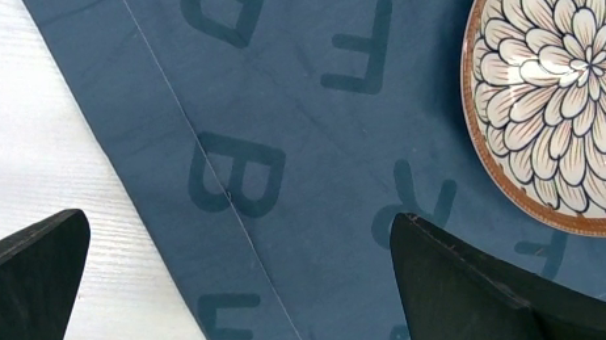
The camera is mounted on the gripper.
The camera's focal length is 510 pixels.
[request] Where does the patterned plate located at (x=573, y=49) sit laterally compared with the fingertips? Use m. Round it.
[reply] 0.20 to the right
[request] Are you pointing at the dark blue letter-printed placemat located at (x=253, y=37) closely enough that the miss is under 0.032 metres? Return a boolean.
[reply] False
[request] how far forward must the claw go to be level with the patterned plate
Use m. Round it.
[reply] 0.17
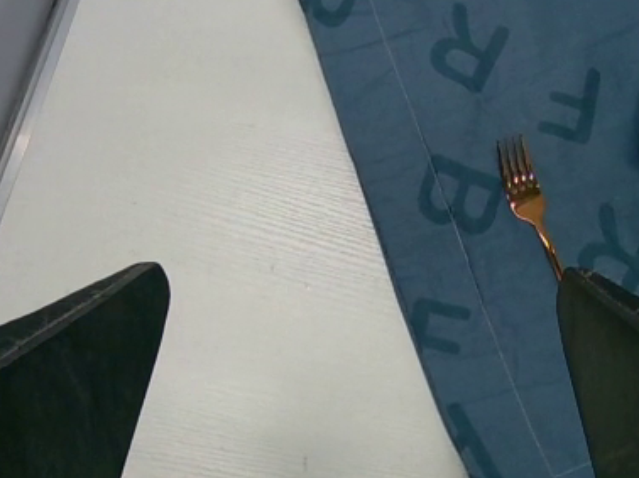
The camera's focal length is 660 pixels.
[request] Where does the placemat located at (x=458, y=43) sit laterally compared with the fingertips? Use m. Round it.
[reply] 0.05 to the right
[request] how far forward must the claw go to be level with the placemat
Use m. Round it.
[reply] 0.30
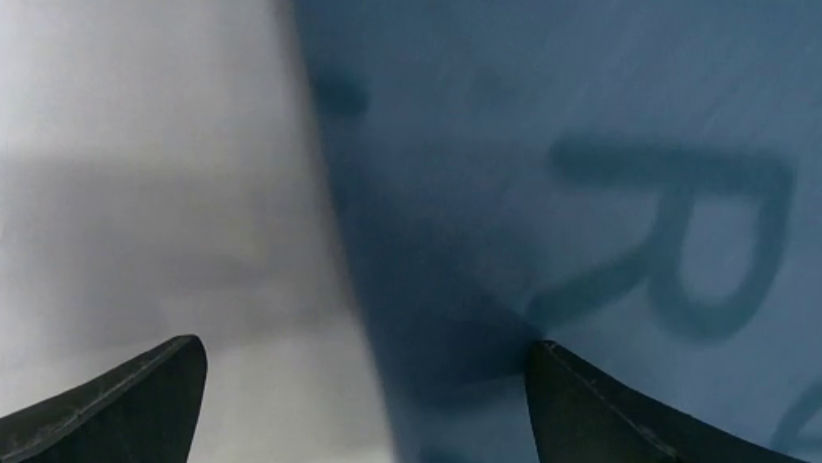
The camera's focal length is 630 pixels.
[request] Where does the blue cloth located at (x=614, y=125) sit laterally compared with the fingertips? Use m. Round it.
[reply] 0.06 to the right
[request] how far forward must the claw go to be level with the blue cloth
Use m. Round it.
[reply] 0.04
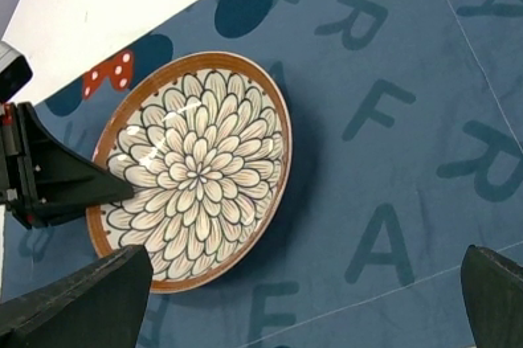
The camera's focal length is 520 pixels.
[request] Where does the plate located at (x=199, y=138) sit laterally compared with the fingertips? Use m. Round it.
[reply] 0.09 to the left
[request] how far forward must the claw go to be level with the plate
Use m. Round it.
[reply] 0.25
